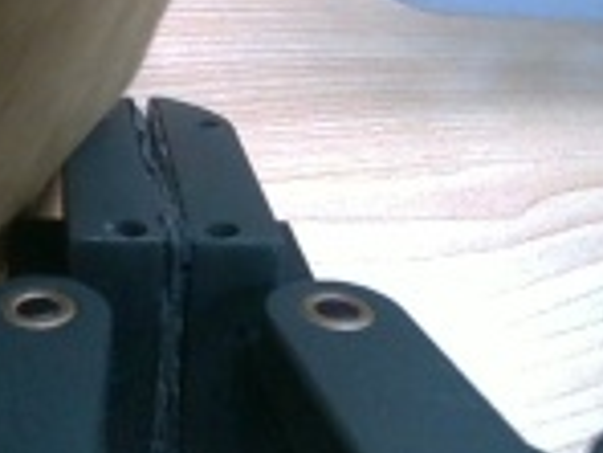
depth gap point (x=197, y=226) vs point (x=437, y=434): 21 mm
point (x=519, y=324) camera depth: 240 mm
nearer of point (x=547, y=438) and point (x=209, y=234): point (x=209, y=234)
real distance point (x=519, y=324) to point (x=197, y=226): 166 mm
point (x=185, y=283) depth from viewpoint: 87 mm
point (x=185, y=283) → point (x=437, y=434) length: 31 mm
point (x=38, y=324) range from camera: 72 mm
